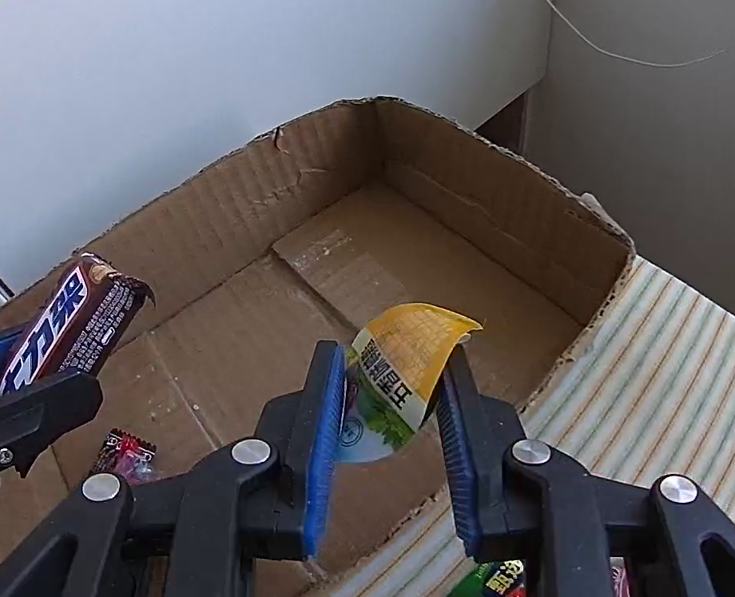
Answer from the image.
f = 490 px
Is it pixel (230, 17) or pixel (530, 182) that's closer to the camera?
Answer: Pixel (530, 182)
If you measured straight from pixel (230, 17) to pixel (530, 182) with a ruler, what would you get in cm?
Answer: 19.6 centimetres
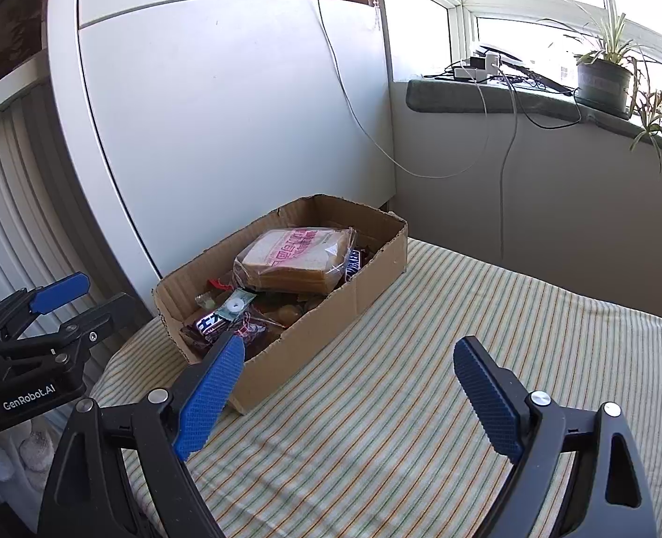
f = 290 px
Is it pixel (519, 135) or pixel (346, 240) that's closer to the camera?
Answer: Pixel (346, 240)
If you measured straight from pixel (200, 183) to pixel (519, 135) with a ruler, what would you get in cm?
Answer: 58.9 centimetres
